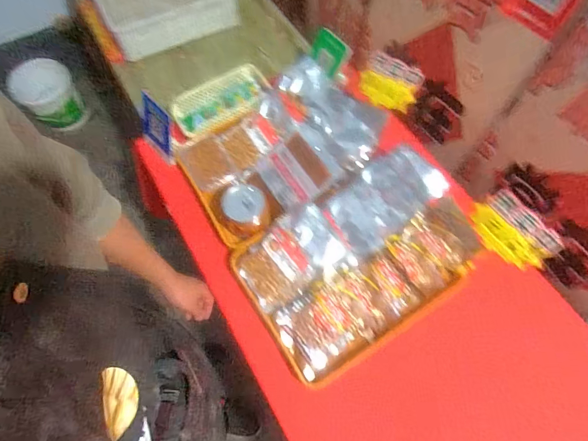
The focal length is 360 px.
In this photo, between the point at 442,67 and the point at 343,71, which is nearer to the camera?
the point at 442,67

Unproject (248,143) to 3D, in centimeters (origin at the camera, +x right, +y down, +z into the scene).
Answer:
(-12.7, -21.5, 100.8)

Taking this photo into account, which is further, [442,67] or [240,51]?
[240,51]

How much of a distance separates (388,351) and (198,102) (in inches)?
37.04

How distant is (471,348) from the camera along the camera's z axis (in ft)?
3.10

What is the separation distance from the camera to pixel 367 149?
92.8cm

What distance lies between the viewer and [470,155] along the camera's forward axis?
40.35 inches

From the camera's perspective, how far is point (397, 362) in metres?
1.02

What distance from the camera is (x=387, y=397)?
100.2cm

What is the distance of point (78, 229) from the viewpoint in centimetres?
42.5

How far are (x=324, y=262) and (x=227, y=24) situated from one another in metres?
0.91

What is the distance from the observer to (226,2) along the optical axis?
1.21 m

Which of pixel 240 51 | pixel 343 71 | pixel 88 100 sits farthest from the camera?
pixel 88 100

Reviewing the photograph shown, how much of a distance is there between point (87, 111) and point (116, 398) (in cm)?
200.6

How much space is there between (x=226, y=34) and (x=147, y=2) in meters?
0.40

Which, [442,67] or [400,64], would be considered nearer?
[400,64]

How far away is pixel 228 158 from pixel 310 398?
2.441ft

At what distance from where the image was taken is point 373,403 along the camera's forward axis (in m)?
1.01

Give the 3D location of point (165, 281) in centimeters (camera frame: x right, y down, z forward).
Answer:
(-25.1, 11.8, 69.8)

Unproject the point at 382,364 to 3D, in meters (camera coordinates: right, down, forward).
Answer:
(0.258, 0.420, 1.042)

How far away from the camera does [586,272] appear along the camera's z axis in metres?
0.82

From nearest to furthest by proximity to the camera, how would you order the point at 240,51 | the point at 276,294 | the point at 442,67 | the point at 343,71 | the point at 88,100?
the point at 276,294
the point at 442,67
the point at 343,71
the point at 240,51
the point at 88,100

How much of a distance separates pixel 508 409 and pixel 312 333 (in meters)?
0.52
